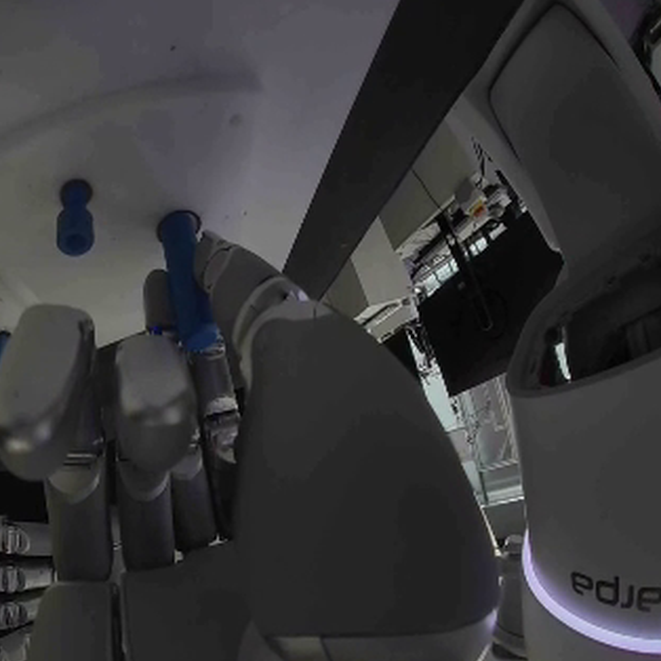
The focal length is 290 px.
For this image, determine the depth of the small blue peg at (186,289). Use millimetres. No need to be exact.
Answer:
About 111 millimeters.
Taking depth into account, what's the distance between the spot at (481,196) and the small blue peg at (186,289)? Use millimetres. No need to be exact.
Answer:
Best guess: 914 millimeters.
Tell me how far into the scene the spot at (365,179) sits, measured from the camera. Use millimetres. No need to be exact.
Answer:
About 183 millimeters.
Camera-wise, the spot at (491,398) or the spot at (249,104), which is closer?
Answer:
The spot at (249,104).
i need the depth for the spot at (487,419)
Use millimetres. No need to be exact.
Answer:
Its depth is about 2900 millimeters.
